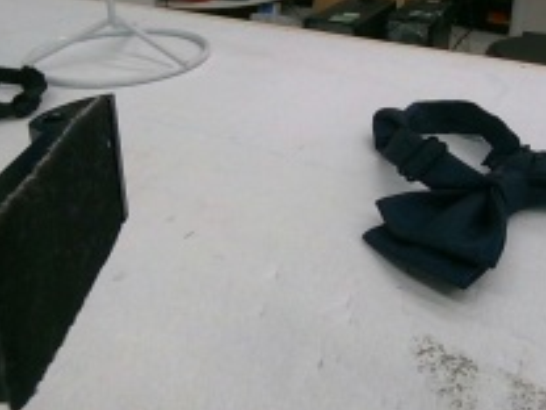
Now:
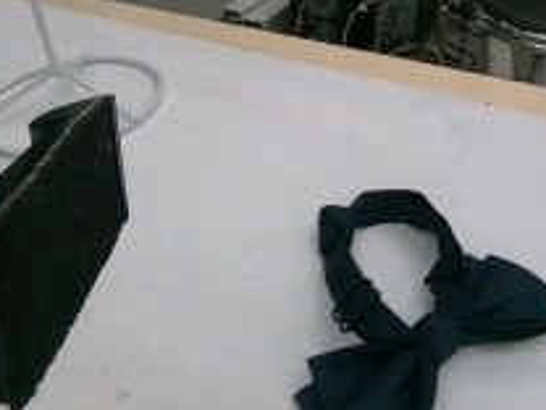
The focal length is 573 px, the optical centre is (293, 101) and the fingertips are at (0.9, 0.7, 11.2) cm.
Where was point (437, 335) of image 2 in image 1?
[505, 182]
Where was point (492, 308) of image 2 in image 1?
out of view
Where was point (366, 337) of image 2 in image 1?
[433, 184]
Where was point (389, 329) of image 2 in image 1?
[458, 175]
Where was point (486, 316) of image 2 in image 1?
out of view
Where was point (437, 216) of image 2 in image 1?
[490, 117]
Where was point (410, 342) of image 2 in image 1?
[479, 186]
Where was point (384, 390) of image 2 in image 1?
[457, 219]
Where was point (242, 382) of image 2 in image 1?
[309, 229]
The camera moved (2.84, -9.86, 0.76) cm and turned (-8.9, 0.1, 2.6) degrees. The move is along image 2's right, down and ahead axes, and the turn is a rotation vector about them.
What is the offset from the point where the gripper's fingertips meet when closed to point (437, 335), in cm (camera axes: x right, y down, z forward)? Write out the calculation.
Same point in image 1: (505, 182)
Lens distortion: small
Without the rotation = (505, 182) rotated by (8.9, -0.1, -2.6) degrees = (503, 83)
Parallax in y = 83 - 335 = -252 px
Pixels from centre = 83 - 101 = -18 px
Depth = (focal length × move down - pixels from centre × move ahead) / parallax = (573 × (-9.86) - (-18) × 0.76) / (-252) = (-5649.78 - (-13.68)) / (-252) = -5636.1 / (-252) = 22.4 cm
Right of the camera = (x - centre x) × depth / focal length = (437 - 293) × 22.4 / 573 = 5.6 cm
Down from the camera = (y - centre y) × depth / focal length = (335 - 101) × 22.4 / 573 = 9.1 cm
Offset = (right, down, depth) - fingertips = (5.6, 9.1, 22.4) - (0.9, 0.7, 11.2) = (4.7, 8.4, 11.2) cm
Between the fingers? no
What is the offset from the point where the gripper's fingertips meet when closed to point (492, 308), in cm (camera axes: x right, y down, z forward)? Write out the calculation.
Same point in image 1: out of view, so can't triangulate
Depth by eye ≈ 23.7 cm
Right of the camera = (x - centre x) × depth / focal length = (492 - 293) × 23.7 / 573 = 8.2 cm
Down from the camera = (y - centre y) × depth / focal length = (308 - 101) × 23.7 / 573 = 8.6 cm
Offset = (right, down, depth) - fingertips = (8.2, 8.6, 23.7) - (0.9, 0.7, 11.2) = (7.3, 7.9, 12.5) cm
Between the fingers? no
